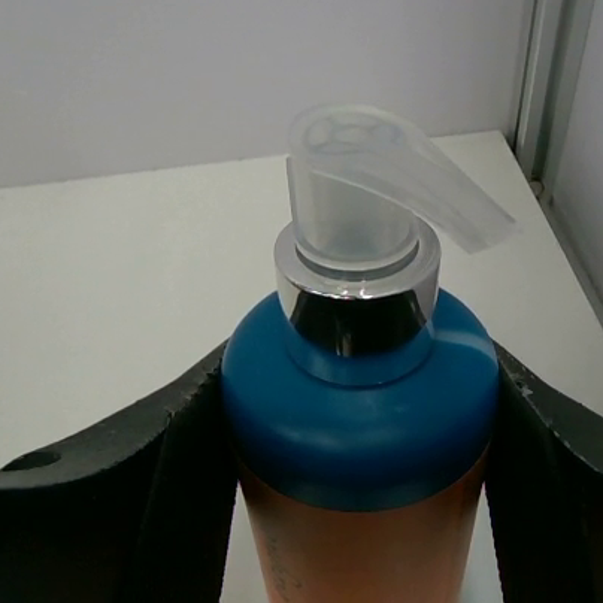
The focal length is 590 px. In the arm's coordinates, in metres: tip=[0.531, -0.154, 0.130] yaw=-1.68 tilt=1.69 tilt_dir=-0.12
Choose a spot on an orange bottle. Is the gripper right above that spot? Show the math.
Orange bottle: pixel (357, 521)
Where the gripper would land: (382, 534)
Gap right in the image ~ 0.000 m
Gap up in the image ~ -0.049 m (measured in the arm's xy plane; from this camera angle, the point appears above the landing spot)
Image right, in the arm's axes = (cos(yaw), sin(yaw)) = (cos(-1.68), sin(-1.68)) = (-0.109, -0.994)
Image up, in the arm's axes = (-sin(yaw), cos(yaw)) = (0.994, -0.109)
Move = gap right * image right + gap up * image up = 0.000 * (-0.109, -0.994) + (-0.049) * (0.994, -0.109) = (-0.049, 0.005) m
New position = tip + move = (0.531, -0.154) + (-0.049, 0.005) = (0.482, -0.149) m
Length of the move = sqrt((-0.049)**2 + 0.005**2) = 0.049 m
Lined up (within 0.02 m)? 0.049 >= 0.02, so no
